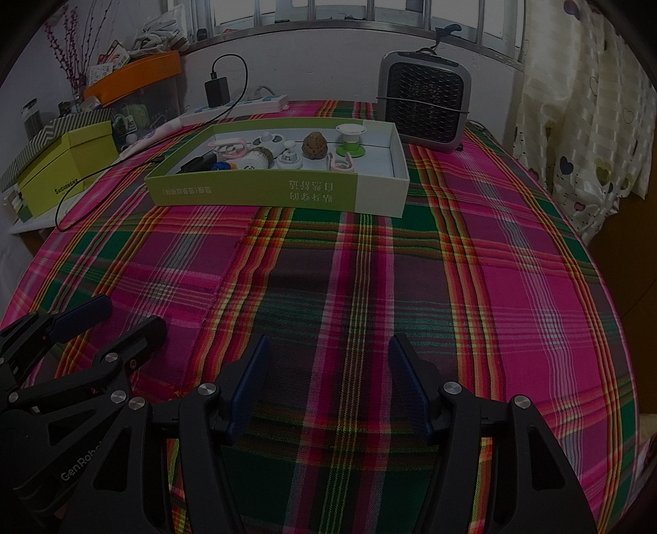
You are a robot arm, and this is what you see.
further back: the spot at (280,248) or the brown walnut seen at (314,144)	the brown walnut seen at (314,144)
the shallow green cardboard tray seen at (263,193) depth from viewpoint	0.187 meters
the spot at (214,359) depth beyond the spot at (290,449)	0.027 meters
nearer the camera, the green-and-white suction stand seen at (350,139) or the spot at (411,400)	the spot at (411,400)
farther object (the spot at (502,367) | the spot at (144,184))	the spot at (144,184)
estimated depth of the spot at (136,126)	0.407 meters
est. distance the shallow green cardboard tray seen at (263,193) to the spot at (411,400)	0.173 meters
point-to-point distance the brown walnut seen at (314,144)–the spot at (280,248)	0.133 meters
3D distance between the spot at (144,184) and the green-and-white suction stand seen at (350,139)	0.264 meters
